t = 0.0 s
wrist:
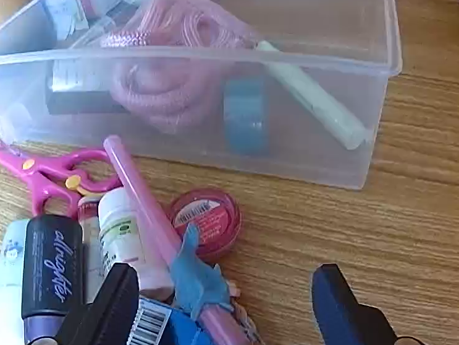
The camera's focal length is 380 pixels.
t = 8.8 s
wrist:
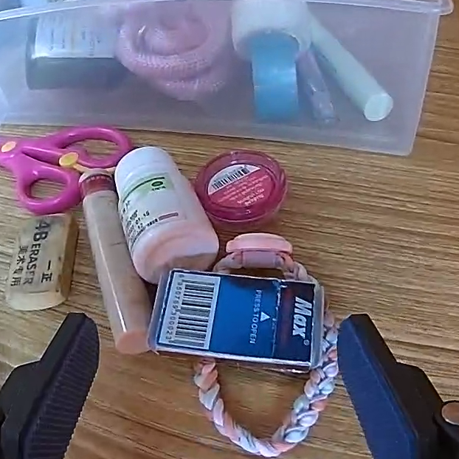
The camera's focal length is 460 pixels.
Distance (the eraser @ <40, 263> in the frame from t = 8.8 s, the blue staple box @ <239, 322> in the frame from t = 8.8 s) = 80 millimeters.
